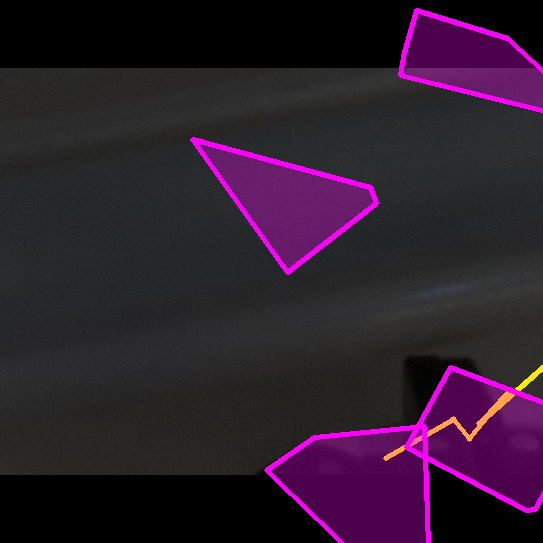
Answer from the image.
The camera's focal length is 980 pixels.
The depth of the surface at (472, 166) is 13.2 inches.
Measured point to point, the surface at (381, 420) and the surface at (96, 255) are 4.3 inches apart.
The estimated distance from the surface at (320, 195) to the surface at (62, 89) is 4.2 inches.
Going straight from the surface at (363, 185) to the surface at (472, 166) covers 1.5 inches.
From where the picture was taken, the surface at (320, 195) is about 13.2 inches away.
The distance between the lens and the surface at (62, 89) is 14.2 inches.
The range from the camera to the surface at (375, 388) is 11.8 inches.
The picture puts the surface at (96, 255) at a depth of 12.9 inches.
